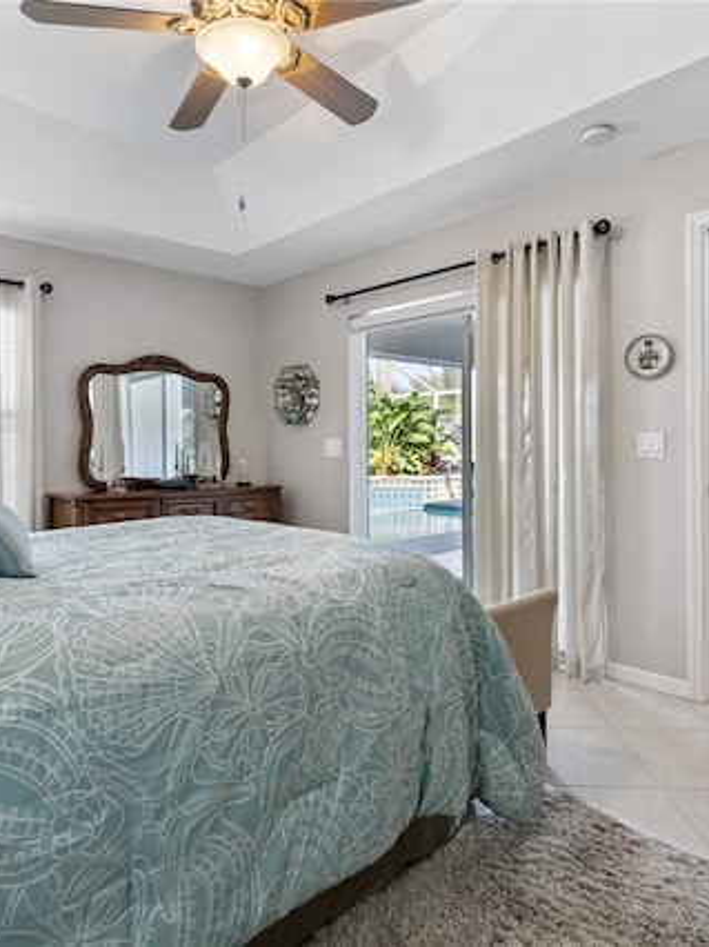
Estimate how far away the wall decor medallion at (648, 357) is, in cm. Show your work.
Edge pixels: (623, 357), (674, 357)
Actual size ≈ 24.2 cm
Apparent size = 674 - 623 = 51 px
Focal length ≈ 630 px
Depth = focal length × actual size / apparent size = 630 × 24.2 / 51 = 298.9 cm
